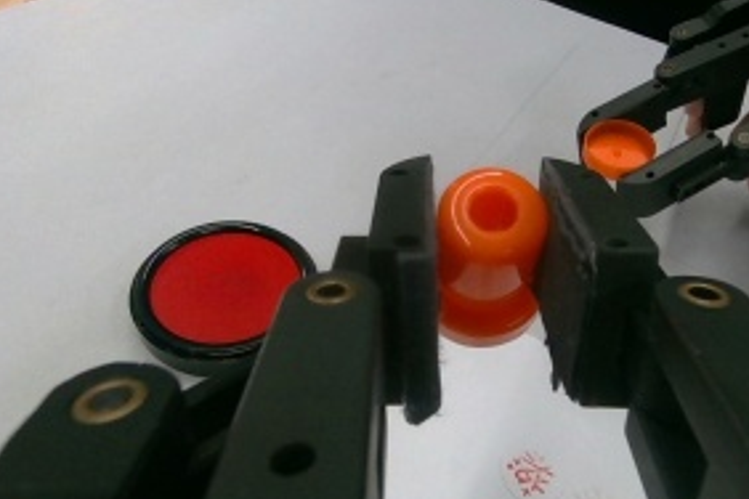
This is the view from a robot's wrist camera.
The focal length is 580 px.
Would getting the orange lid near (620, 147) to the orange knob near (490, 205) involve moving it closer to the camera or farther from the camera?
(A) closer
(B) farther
A
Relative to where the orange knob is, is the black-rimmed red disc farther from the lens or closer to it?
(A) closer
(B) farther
B
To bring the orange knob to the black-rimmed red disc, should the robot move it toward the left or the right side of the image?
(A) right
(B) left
B
